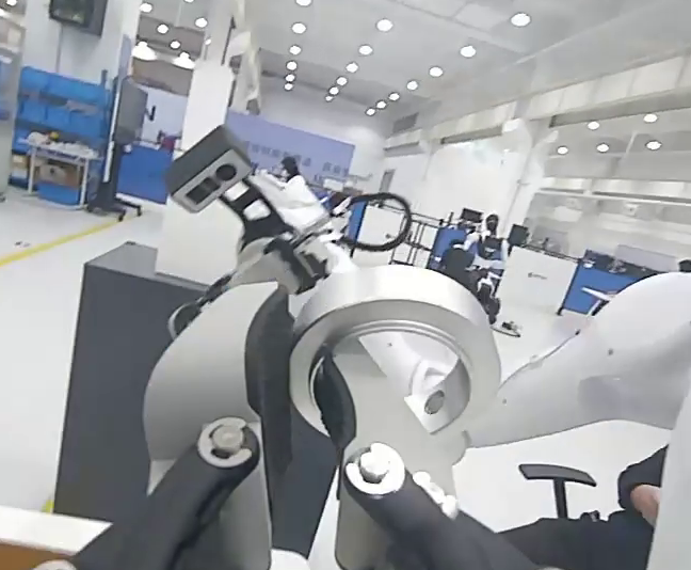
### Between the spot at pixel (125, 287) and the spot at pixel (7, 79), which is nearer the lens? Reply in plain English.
The spot at pixel (125, 287) is in front.

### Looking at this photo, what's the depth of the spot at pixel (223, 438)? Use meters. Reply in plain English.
It's about 0.08 metres away.

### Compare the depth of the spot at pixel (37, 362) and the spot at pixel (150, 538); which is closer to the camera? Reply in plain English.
That's the spot at pixel (150, 538).

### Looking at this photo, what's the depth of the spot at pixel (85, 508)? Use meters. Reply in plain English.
Roughly 1.28 metres.

